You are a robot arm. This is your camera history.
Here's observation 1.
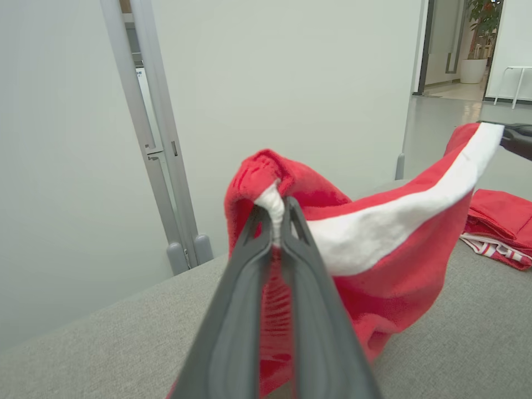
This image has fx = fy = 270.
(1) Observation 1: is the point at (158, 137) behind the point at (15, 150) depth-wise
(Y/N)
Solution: Y
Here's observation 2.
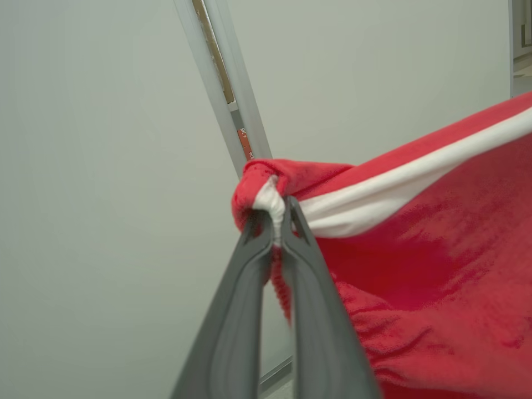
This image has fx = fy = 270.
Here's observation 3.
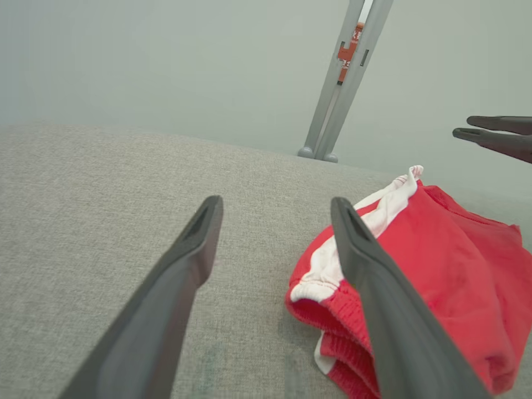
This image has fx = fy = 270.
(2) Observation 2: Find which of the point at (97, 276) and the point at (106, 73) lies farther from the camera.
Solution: The point at (97, 276), by depth.
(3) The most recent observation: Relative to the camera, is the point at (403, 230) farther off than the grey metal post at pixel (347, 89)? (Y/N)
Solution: N
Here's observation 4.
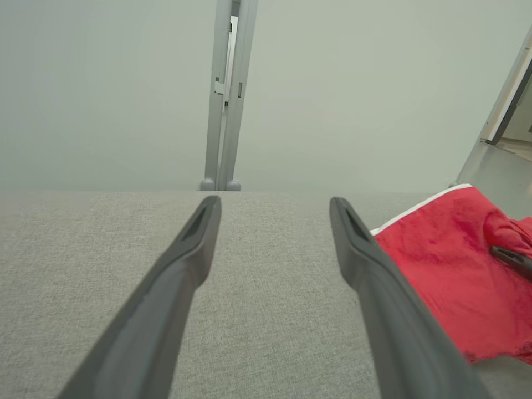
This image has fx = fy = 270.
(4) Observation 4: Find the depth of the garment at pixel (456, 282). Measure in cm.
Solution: That's 25.5 cm.
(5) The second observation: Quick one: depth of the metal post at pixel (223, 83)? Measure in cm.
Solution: 51.2 cm from the camera.
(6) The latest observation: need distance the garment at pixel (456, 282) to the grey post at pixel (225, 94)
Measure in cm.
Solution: Roughly 58.7 cm.
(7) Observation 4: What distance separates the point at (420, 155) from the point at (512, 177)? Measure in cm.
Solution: It's about 258.2 cm.
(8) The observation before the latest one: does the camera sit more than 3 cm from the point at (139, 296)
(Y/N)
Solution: Y
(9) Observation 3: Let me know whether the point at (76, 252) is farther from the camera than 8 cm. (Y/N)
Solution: Y
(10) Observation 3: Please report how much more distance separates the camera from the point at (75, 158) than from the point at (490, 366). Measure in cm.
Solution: 13.5 cm.
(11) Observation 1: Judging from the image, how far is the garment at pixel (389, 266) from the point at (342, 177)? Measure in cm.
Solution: It comes to 89.6 cm.
